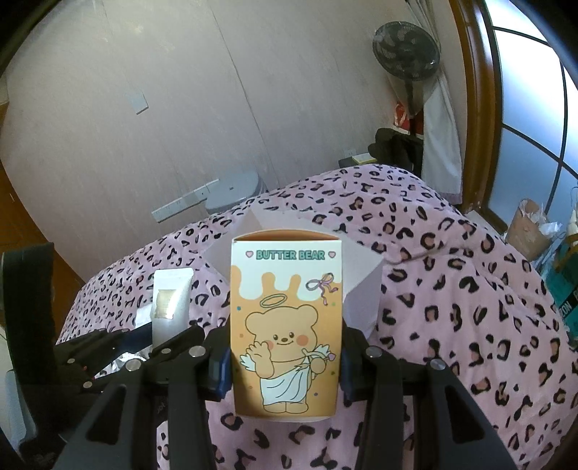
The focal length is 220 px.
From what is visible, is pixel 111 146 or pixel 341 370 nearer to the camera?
pixel 341 370

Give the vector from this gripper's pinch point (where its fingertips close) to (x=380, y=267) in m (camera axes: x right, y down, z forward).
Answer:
(0.088, -0.020, 0.064)

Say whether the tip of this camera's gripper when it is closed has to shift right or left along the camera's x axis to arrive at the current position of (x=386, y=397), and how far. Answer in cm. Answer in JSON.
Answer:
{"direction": "right", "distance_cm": 3.0}

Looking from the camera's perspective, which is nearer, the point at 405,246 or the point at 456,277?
the point at 456,277

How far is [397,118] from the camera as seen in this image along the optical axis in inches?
42.71

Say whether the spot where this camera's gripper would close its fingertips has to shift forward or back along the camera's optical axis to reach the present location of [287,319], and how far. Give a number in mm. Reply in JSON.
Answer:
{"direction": "back", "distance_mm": 44}

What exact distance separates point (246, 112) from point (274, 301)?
1.195 meters

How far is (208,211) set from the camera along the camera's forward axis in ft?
3.155

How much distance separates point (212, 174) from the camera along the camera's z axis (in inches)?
47.02

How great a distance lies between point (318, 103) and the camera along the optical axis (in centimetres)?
102.8

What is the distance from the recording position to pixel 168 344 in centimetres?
13.1

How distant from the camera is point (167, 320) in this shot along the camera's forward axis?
0.151 metres

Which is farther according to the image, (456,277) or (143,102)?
(143,102)

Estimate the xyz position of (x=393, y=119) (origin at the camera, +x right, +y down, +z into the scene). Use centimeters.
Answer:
(70.3, -84.5, 112.9)

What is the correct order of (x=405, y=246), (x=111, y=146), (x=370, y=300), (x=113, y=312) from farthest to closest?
(x=111, y=146) → (x=113, y=312) → (x=405, y=246) → (x=370, y=300)

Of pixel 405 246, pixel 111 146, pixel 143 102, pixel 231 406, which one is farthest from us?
pixel 111 146

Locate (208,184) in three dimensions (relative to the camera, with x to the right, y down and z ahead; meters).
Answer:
(-0.452, -0.385, 1.225)

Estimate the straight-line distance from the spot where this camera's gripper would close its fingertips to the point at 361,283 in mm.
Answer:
84

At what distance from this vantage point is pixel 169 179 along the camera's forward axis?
1.143 m

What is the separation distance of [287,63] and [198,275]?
110.3 cm

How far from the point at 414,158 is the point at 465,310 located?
106.4cm

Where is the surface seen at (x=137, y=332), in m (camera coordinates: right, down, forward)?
(-0.122, 0.068, 0.146)

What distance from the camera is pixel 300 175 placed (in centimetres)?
131.2

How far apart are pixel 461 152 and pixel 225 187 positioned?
50.64 inches

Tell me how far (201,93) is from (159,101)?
0.767ft

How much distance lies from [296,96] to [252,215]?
40.74 inches

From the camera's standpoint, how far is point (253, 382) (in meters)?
0.081
